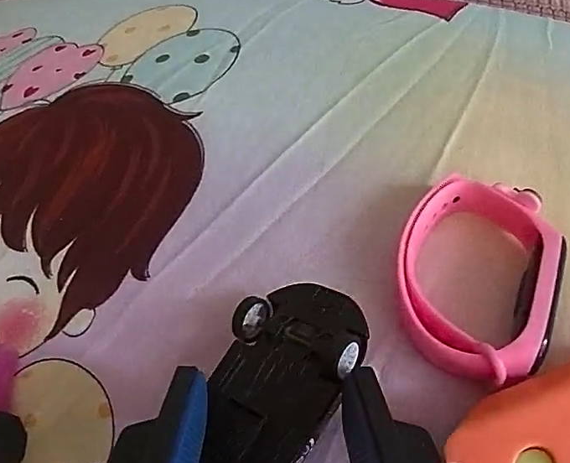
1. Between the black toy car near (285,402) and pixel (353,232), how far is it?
6.4 centimeters
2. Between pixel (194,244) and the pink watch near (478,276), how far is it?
9.3 centimeters
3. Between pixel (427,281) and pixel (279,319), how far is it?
5.0 centimeters
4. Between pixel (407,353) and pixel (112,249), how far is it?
10.7 centimeters
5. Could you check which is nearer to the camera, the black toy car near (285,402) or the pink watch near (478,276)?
the black toy car
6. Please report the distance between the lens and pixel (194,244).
17.3 centimeters
